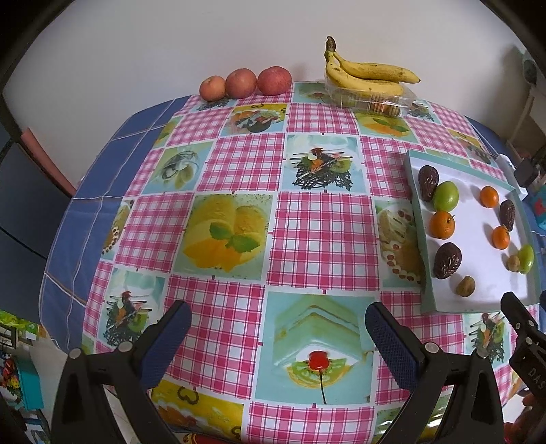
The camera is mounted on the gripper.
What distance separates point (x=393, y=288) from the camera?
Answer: Close to 20.0 centimetres.
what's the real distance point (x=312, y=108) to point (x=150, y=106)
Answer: Just about 54.3 centimetres.
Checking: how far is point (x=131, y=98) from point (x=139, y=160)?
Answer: That's roughly 37.4 centimetres.
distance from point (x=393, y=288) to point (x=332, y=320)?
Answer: approx 7.7 centimetres
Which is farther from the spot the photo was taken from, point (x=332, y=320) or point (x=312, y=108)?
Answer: The farther one is point (x=312, y=108).
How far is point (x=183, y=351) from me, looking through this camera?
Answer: It's about 19.0 centimetres away.
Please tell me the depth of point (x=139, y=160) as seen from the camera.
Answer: It's roughly 35.7 centimetres from the lens.
